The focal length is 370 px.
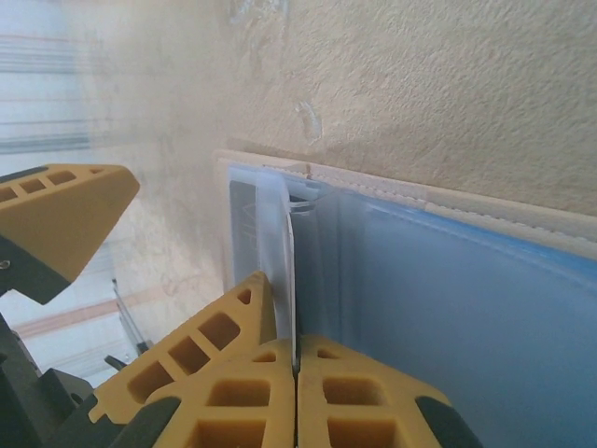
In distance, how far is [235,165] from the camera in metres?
0.155

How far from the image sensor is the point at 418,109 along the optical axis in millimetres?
80

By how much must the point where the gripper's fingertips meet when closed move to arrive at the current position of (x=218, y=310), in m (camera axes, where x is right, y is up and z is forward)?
(-0.025, 0.006, 0.022)

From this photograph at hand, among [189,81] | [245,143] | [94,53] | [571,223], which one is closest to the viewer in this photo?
[571,223]

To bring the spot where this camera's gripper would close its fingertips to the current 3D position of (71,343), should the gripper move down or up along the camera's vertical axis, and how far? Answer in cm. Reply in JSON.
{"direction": "down", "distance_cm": 18.2}

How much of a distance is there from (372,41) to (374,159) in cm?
2.8

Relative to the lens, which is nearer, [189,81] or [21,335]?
[189,81]

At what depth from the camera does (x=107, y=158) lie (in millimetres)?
436

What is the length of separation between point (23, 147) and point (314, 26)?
0.622m

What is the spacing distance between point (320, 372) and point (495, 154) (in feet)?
0.176

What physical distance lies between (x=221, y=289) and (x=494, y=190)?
16.2 cm

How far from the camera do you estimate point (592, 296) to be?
5.9cm

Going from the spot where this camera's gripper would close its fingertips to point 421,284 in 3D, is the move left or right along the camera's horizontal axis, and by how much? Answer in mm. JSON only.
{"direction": "right", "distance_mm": 29}

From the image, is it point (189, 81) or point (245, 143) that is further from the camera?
point (189, 81)

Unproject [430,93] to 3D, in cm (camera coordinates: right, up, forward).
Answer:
(2.8, 2.7, 7.7)

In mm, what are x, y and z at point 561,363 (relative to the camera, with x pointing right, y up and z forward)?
(47, -25, 65)

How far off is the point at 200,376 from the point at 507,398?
0.205 ft

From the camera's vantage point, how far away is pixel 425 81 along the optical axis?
7.7cm

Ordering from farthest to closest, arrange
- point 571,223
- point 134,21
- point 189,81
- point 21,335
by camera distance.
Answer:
point 21,335 → point 134,21 → point 189,81 → point 571,223

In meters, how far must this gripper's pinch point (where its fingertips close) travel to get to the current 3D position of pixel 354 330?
0.026

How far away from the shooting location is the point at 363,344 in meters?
0.111

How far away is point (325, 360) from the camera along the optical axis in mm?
77

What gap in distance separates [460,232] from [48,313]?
72.6 cm

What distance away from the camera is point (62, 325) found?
636 millimetres

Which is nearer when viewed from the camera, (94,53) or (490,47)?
(490,47)

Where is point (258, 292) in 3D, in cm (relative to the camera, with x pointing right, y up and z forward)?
(-1.2, -2.4, 12.2)

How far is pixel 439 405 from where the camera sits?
0.061m
